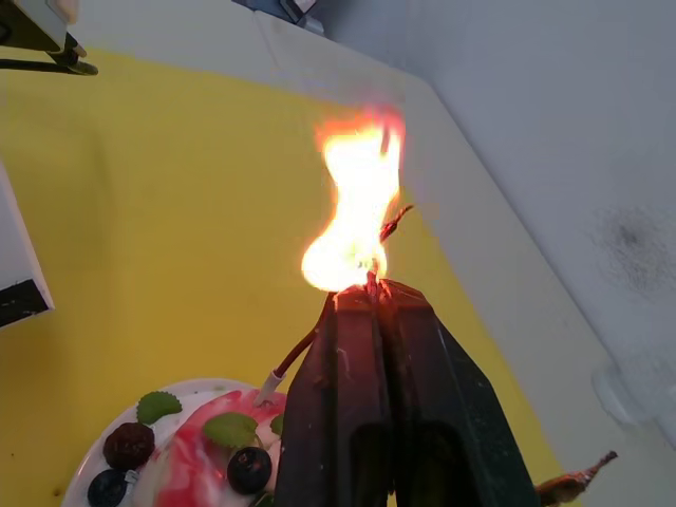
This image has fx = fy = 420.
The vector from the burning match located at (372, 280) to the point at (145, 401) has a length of 14.3 centimetres.
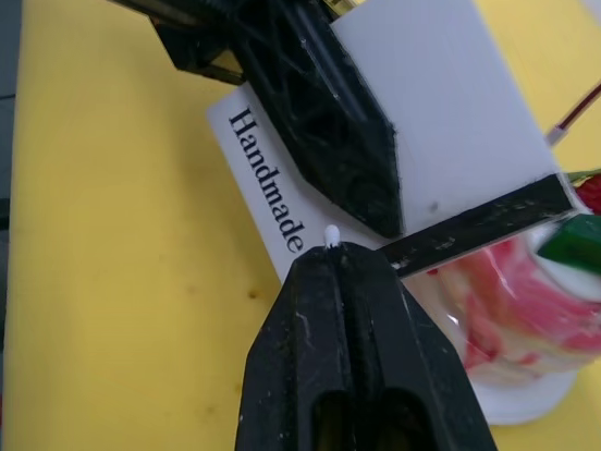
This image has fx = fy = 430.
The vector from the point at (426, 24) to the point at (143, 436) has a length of 16.6 centimetres.
